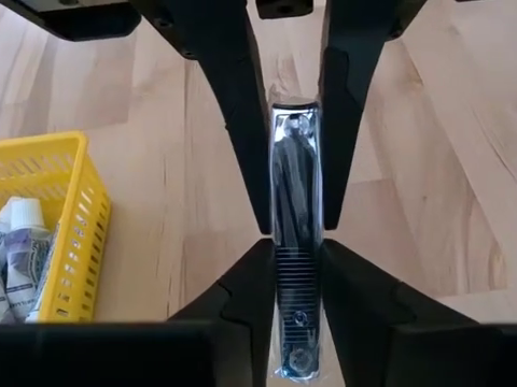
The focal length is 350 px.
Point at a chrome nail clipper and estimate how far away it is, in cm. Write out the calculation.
Position in the image: (294, 184)
Edges: (273, 242), (321, 241)
Apparent size = √((321 - 273)² + (242 - 241)²) = 48 px
Physical size ≈ 1.4 cm
Depth = focal length × physical size / apparent size = 350 × 1.4 / 48 = 10.2 cm
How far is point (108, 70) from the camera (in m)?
0.307
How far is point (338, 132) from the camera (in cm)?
9.9
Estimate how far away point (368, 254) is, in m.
0.205
